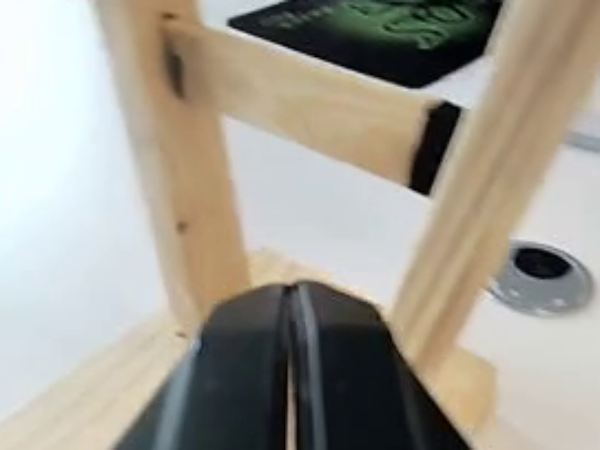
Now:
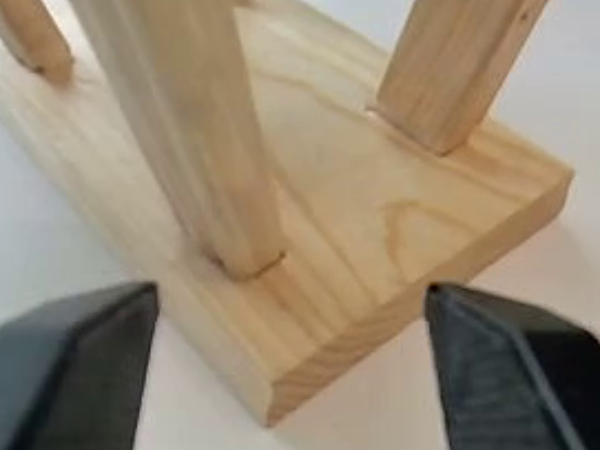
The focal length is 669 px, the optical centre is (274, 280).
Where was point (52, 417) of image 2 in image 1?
on the gripper
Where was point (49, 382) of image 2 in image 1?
on the gripper
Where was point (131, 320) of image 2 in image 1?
on the gripper
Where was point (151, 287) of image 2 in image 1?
on the gripper
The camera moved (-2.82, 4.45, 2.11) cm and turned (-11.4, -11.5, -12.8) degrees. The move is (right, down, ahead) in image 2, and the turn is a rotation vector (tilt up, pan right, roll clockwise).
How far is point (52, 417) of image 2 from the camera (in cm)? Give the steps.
Same point in image 1: it moves with the camera, so can't triangulate
Estimated depth ≈ 6.6 cm
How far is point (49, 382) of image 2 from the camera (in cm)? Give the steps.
Same point in image 1: it moves with the camera, so can't triangulate
Estimated depth ≈ 6.8 cm
